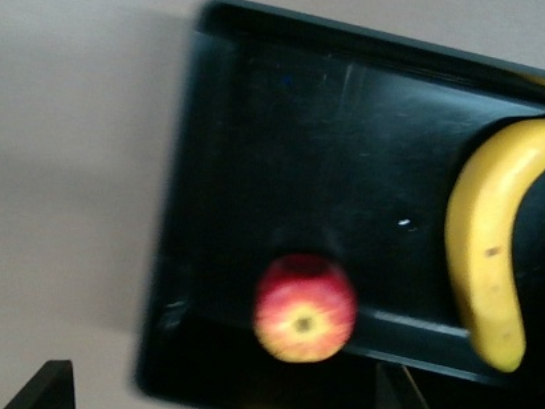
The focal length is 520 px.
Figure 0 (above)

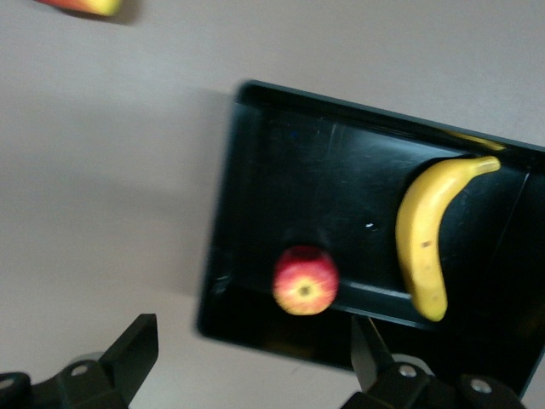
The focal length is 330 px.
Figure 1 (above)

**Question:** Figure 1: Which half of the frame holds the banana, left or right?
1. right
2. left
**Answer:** 1

